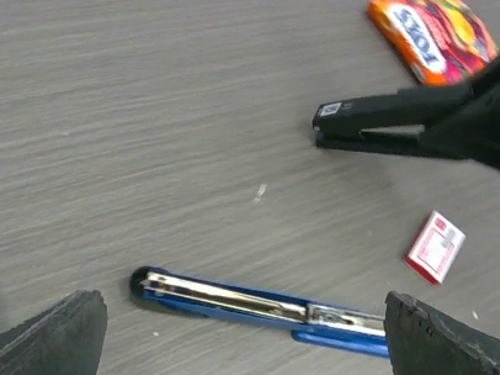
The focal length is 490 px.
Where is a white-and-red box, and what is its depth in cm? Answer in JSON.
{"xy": [437, 246], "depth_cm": 46.9}
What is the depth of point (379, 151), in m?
0.446
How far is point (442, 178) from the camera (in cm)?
52.3
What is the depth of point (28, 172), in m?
0.384
